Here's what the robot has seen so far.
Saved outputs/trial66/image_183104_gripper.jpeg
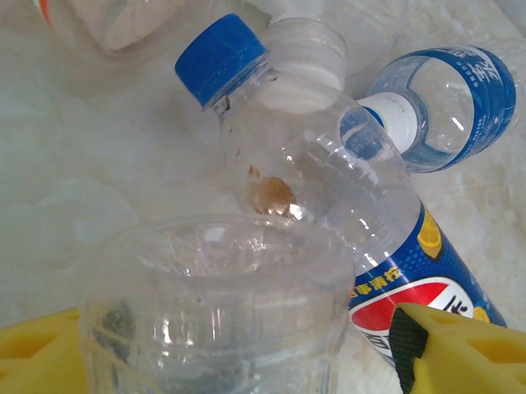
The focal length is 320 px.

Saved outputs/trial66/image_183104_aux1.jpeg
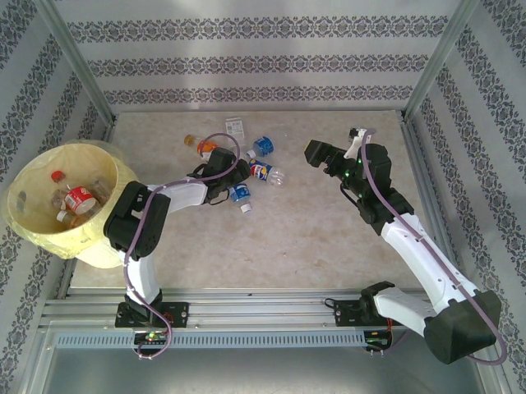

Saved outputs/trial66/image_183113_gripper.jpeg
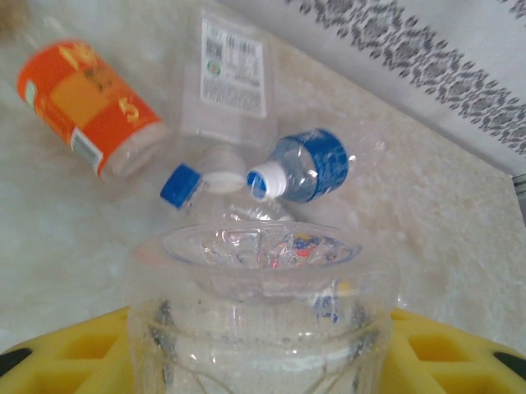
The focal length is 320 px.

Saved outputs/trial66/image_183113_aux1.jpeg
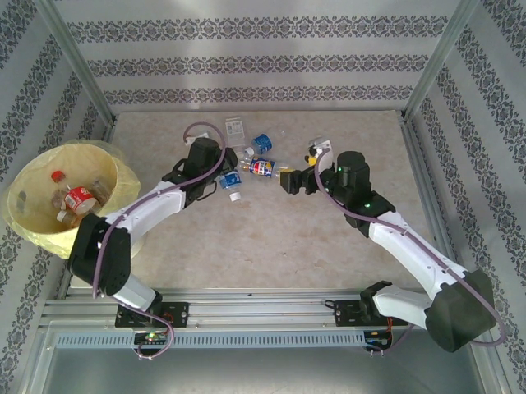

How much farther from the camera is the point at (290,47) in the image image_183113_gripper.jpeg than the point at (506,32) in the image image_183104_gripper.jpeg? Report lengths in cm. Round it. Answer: 9 cm
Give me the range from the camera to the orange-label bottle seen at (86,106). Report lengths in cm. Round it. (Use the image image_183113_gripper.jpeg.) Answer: 20 cm
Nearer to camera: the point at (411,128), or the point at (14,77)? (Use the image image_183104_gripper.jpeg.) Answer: the point at (14,77)
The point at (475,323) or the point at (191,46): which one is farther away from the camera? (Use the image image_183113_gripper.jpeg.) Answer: the point at (475,323)
